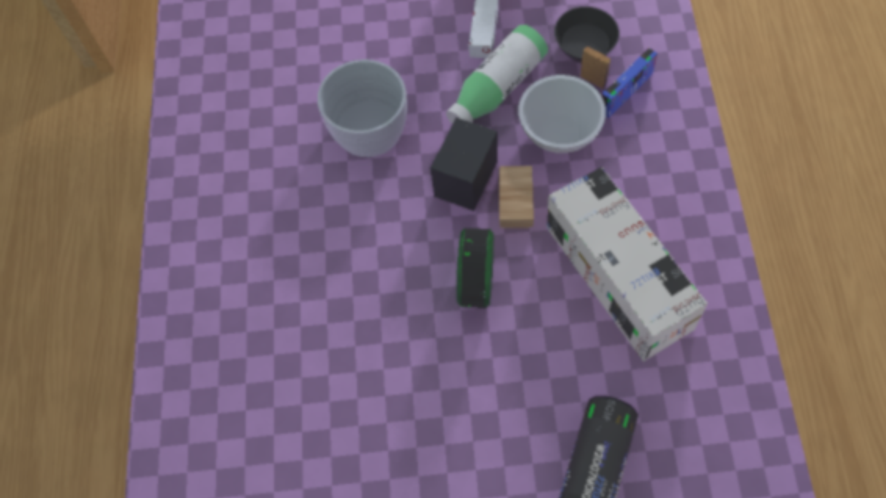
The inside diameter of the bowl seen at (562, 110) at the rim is 91 mm.
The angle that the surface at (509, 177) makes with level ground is 0°.
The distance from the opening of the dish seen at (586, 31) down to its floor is 21 mm.
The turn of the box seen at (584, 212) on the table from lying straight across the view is 60°.
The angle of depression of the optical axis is 64°.
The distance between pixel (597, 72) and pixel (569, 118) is 65 mm.
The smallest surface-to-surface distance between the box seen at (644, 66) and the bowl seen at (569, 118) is 7 mm.
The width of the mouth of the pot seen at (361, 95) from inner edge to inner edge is 94 mm.
